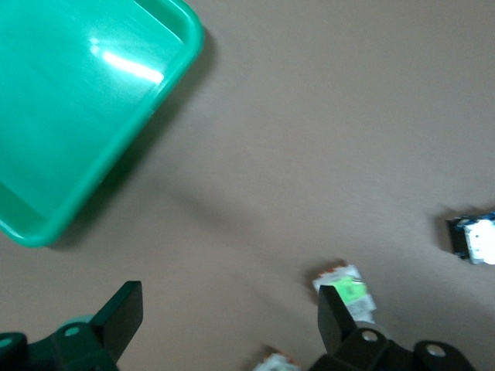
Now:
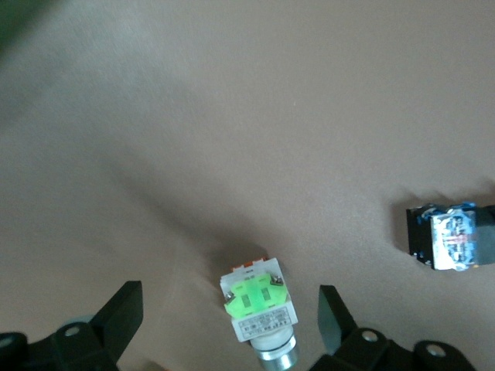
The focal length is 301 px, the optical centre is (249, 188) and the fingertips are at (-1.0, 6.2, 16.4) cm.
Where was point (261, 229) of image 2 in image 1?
[337, 245]
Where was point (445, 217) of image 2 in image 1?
[475, 226]
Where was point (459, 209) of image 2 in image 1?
[485, 218]
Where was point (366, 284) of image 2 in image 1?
[421, 279]
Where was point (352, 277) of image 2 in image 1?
[409, 274]
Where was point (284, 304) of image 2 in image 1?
[364, 297]
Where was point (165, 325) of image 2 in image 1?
[274, 319]
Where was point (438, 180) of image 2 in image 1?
[470, 196]
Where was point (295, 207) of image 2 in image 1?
[361, 227]
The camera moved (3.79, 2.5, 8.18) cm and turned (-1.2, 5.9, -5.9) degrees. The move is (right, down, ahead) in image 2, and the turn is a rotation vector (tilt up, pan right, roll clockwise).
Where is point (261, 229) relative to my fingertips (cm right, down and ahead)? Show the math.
Same point in image 1: (337, 245)
Lens distortion: small
With the camera's turn undone = (337, 245) rotated by (1.2, -5.9, 5.9) degrees = (298, 244)
Disparity in x = 298 - 261 = 37 px
Pixels from centre = 298 - 249 = 49 px
Depth = (focal length * move right - pixels from centre * move ahead) / disparity = (301 * 3.79 - 49 * 8.18) / 37 = (1140.79 - 400.82) / 37 = 739.97 / 37 = 20.0 cm
Right of the camera = (x - centre x) * depth / focal length = (261 - 249) * 20.0 / 301 = 0.8 cm
Down from the camera = (y - centre y) * depth / focal length = (229 - 188) * 20.0 / 301 = 2.7 cm
From the fingertips = (right, down, depth) - fingertips = (0.8, 2.7, 20.0) - (-1.0, 6.2, 16.4) = (1.8, -3.5, 3.6) cm
Is that point where the fingertips would close? no
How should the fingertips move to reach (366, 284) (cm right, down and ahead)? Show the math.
Same point in image 1: (421, 279)
Lens distortion: small
With the camera's turn undone = (421, 279) rotated by (1.2, -5.9, 5.9) degrees = (372, 283)
Disparity in x = 372 - 366 = 6 px, too small to triangulate
Depth by eye: about 20.1 cm
Right of the camera = (x - centre x) * depth / focal length = (366 - 249) * 20.1 / 301 = 7.8 cm
Down from the camera = (y - centre y) * depth / focal length = (284 - 188) * 20.1 / 301 = 6.4 cm
From the fingertips = (right, down, depth) - fingertips = (7.8, 6.4, 20.1) - (-1.0, 6.2, 16.4) = (8.8, 0.2, 3.7) cm
Is that point where the fingertips would close? no
